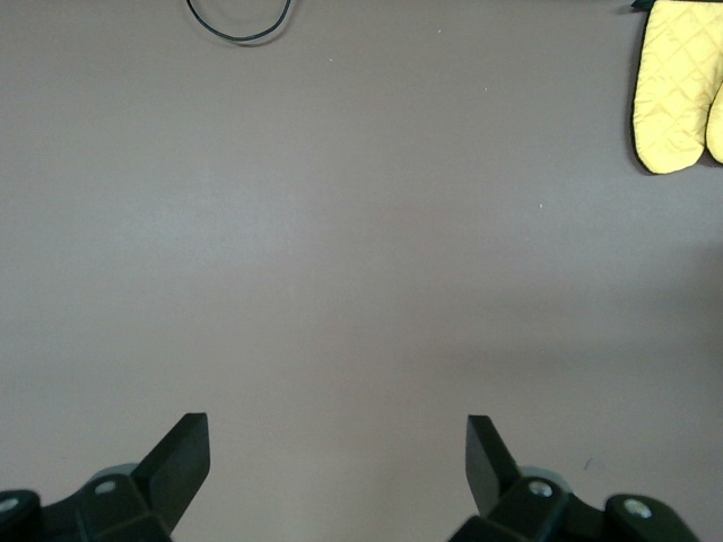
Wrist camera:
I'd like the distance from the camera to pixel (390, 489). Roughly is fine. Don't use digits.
Twenty-five inches.
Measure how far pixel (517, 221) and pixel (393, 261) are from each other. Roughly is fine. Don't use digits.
Seven inches.
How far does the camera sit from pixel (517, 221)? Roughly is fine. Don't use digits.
Twenty-four inches.
